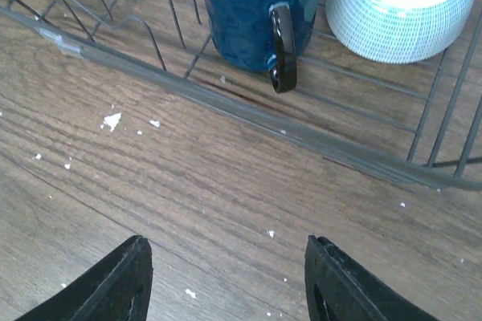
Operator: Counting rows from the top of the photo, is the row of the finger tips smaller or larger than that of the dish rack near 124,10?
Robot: Larger.
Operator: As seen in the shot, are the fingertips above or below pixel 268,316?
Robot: Above.
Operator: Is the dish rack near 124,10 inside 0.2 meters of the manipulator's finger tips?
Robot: Nope.
